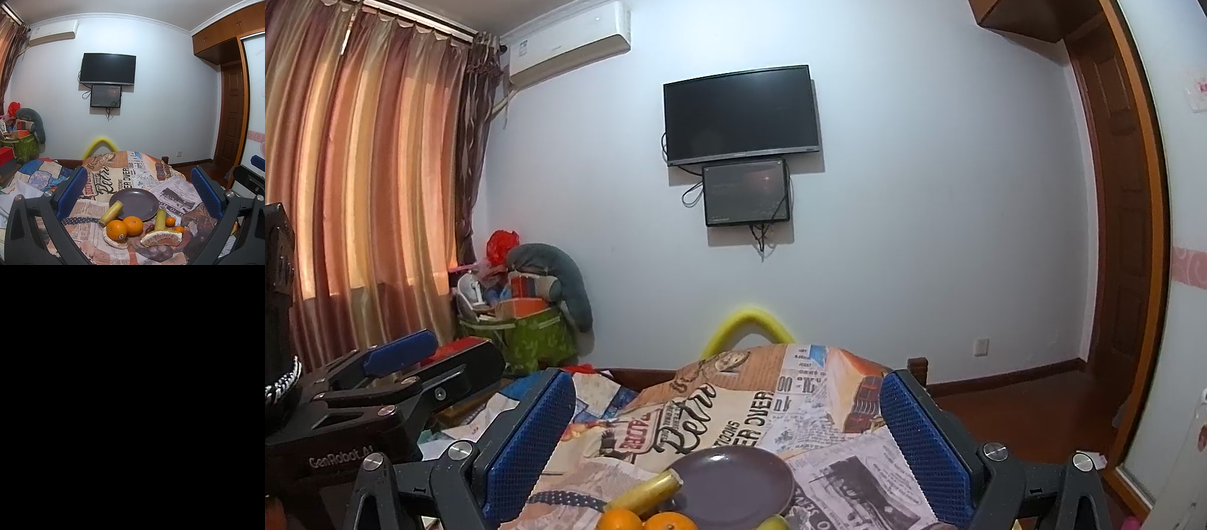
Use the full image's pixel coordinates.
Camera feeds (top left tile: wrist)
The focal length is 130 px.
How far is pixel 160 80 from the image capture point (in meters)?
1.718

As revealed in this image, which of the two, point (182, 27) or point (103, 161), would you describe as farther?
point (182, 27)

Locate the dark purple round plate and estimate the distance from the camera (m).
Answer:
[134, 204], 0.450 m

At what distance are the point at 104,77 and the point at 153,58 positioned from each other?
80.7 centimetres

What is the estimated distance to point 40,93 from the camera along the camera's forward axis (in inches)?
54.46

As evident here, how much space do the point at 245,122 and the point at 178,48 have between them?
5.130 feet

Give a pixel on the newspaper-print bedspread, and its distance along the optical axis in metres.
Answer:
(119, 177), 0.684 metres

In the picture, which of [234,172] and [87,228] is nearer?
[234,172]

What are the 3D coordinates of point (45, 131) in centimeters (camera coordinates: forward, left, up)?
(149.4, 125.4, 1.6)

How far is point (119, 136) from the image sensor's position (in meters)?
1.748

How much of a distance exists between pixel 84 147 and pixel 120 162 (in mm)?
1029

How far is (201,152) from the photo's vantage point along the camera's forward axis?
2152 millimetres

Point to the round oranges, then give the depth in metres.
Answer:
(123, 227), 0.266 metres

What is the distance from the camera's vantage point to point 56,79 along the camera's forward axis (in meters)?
1.410

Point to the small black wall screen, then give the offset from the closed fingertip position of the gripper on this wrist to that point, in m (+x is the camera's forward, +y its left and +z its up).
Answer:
(105, 95), offset (1.401, 0.353, 0.499)

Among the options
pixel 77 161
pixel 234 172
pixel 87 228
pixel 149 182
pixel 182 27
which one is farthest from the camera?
pixel 182 27

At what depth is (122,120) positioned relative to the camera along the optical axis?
67.49 inches

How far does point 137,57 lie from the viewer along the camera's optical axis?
158.4cm

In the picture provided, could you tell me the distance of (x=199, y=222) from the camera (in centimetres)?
32.7

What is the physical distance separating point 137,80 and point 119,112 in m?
0.518

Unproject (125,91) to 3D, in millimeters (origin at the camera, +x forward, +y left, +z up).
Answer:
(1646, 103, 565)
